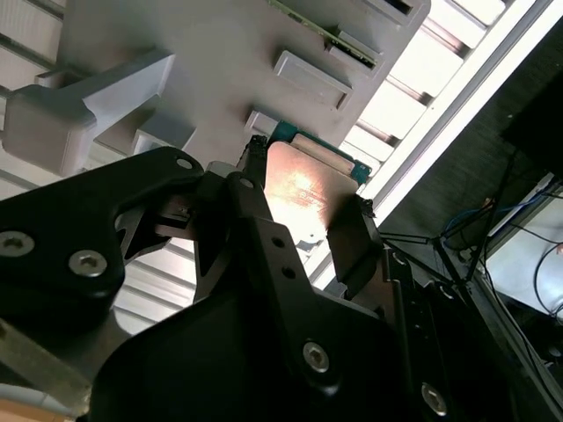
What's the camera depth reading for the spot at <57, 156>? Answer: roughly 14.1 cm
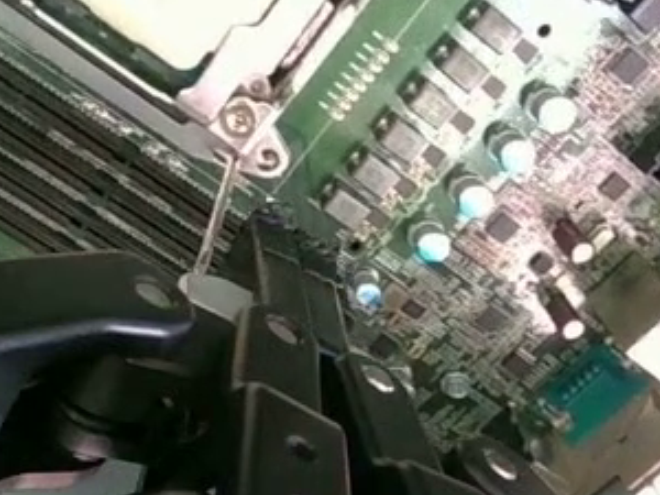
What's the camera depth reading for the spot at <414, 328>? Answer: roughly 23.9 cm
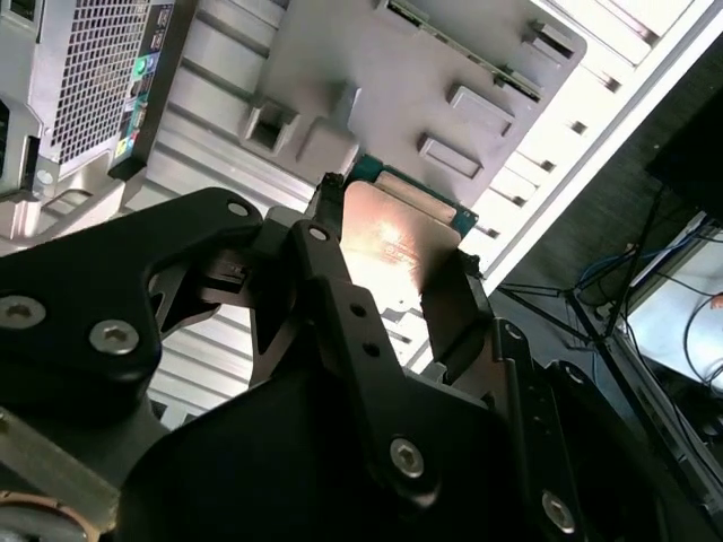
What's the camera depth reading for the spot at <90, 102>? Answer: roughly 28.3 cm
